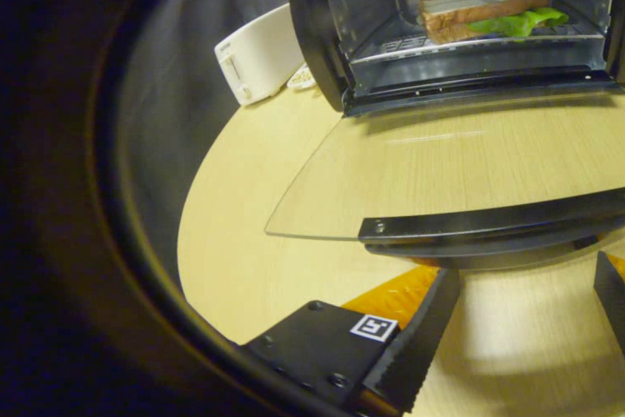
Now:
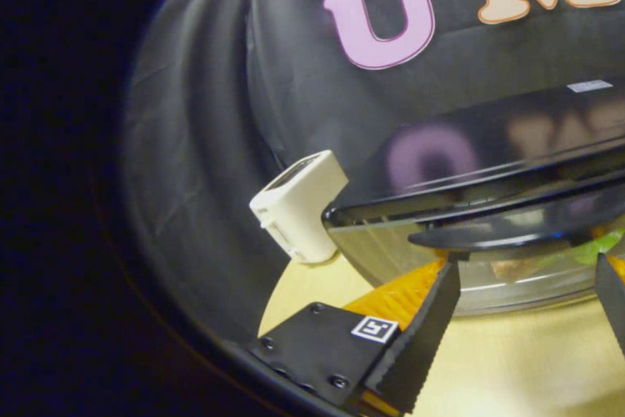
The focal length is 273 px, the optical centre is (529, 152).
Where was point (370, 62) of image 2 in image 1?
out of view
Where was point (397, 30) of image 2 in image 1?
out of view
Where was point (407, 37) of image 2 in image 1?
out of view
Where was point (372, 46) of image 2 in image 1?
out of view
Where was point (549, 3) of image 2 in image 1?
out of view
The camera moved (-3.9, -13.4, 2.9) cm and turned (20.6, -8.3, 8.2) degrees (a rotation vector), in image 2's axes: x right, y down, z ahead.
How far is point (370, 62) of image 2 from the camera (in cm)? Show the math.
Same point in image 1: out of view, so can't triangulate
Estimated depth ≈ 55.8 cm
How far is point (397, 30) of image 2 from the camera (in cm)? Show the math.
Same point in image 1: out of view, so can't triangulate
Estimated depth ≈ 53.5 cm
